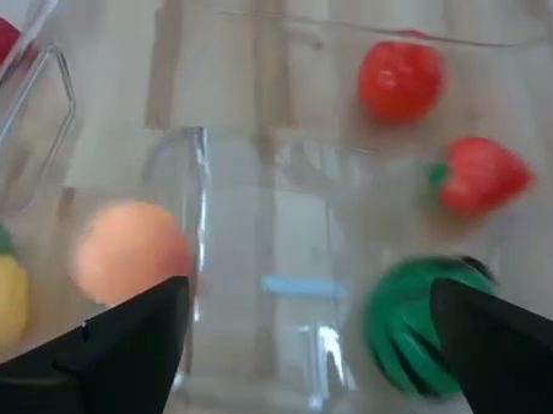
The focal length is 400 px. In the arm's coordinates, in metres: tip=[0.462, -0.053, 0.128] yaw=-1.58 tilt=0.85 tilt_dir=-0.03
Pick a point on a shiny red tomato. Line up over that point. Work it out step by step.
Shiny red tomato: pixel (401, 69)
Going straight down, the gripper lands at: (291, 361)
Error right in the image ≈ 0.067 m
Error up in the image ≈ 0.160 m
Image right, in the arm's axes = (cos(yaw), sin(yaw)) = (cos(-1.58), sin(-1.58)) = (-0.009, -1.000)
Image up, in the arm's axes = (-sin(yaw), cos(yaw)) = (1.000, -0.009)
Move = error right × image right + error up × image up = 0.067 × (-0.009, -1.000) + 0.160 × (1.000, -0.009) = (0.159, -0.068) m
Goal = tip + move = (0.462, -0.053) + (0.159, -0.068) = (0.621, -0.121) m
Distance to move = √(0.159² + (-0.068)²) = 0.173 m
Lined up to begin with (within 0.02 m)? 0.173 ≥ 0.02, so no
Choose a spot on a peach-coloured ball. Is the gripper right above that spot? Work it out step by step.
Peach-coloured ball: pixel (134, 251)
Going straight down, the gripper lands at: (291, 361)
Error right in the image ≈ -0.073 m
Error up in the image ≈ 0.040 m
Image right, in the arm's axes = (cos(yaw), sin(yaw)) = (cos(-1.58), sin(-1.58)) = (-0.009, -1.000)
Image up, in the arm's axes = (-sin(yaw), cos(yaw)) = (1.000, -0.009)
Move = error right × image right + error up × image up = -0.073 × (-0.009, -1.000) + 0.040 × (1.000, -0.009) = (0.041, 0.073) m
Goal = tip + move = (0.462, -0.053) + (0.041, 0.073) = (0.503, 0.020) m
Distance to move = √(0.041² + 0.073²) = 0.084 m
Lined up (within 0.02 m)? 0.084 ≥ 0.02, so no
